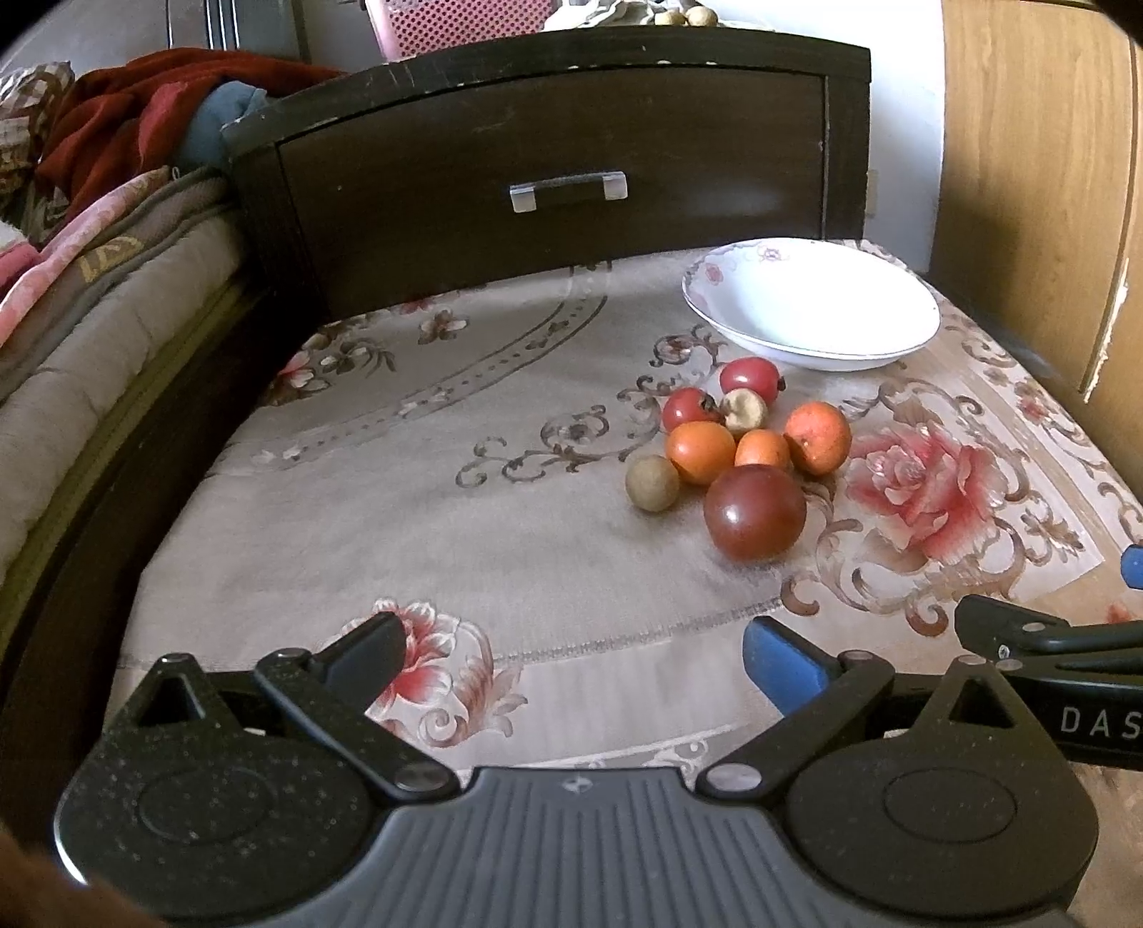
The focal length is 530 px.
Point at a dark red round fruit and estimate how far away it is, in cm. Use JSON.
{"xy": [756, 507], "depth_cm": 19.0}
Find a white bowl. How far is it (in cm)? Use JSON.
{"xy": [811, 304], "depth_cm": 33.3}
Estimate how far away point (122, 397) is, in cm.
23.5
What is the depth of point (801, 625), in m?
0.18
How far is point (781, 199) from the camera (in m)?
0.37
